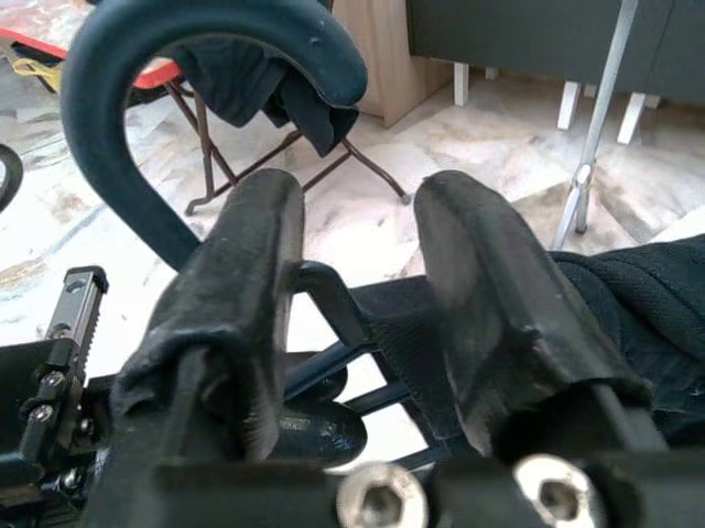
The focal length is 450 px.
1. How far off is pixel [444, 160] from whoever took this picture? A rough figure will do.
1.30 meters or so.
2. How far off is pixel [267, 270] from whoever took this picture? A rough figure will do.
0.06 meters or so.
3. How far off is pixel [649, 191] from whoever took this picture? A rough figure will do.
1.09 meters or so.
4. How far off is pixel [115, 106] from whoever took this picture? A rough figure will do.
0.07 meters or so.
